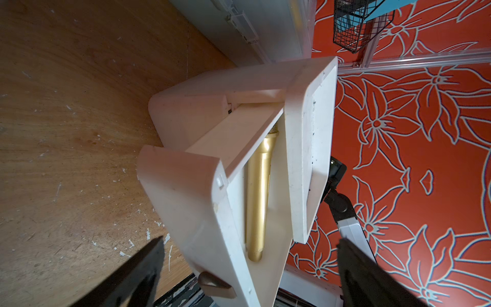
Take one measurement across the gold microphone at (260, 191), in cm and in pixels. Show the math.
True size ~ 3.2 cm
Endpoints: (247, 190), (268, 192)
Size in the image = sqrt((268 - 247)**2 + (192 - 190)**2) = 21 px
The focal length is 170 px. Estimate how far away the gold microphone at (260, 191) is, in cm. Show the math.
Depth = focal length * true size / size in the image = 170 * 3.2 / 21 = 25.9 cm
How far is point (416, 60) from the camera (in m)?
0.672
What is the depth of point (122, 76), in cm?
24.9
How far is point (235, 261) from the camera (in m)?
0.129
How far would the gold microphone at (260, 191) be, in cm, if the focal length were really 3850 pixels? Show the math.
Depth = focal length * true size / size in the image = 3850 * 3.2 / 21 = 586.7 cm
